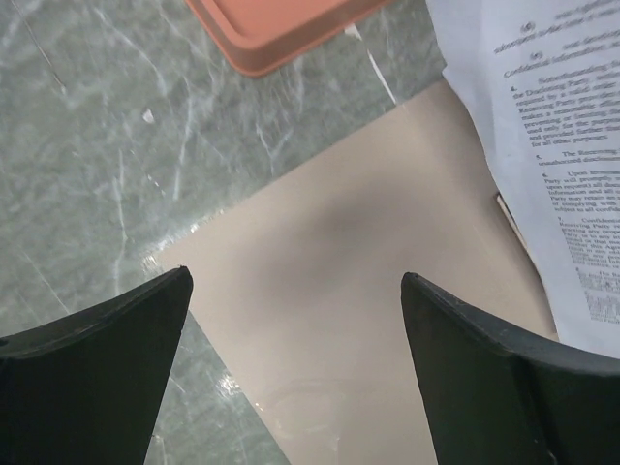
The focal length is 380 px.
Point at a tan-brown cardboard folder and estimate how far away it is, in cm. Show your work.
Pixel: (297, 270)
Edges: (243, 391), (509, 226)
Apparent size = sqrt((509 - 243)**2 + (391 - 226)**2) = 313 px
Physical size ~ 26.1 cm
Depth = focal length * physical size / apparent size = 380 * 26.1 / 313 = 31.7 cm
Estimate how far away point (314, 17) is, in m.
0.27
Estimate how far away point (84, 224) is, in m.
0.30
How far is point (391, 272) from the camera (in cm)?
31.3
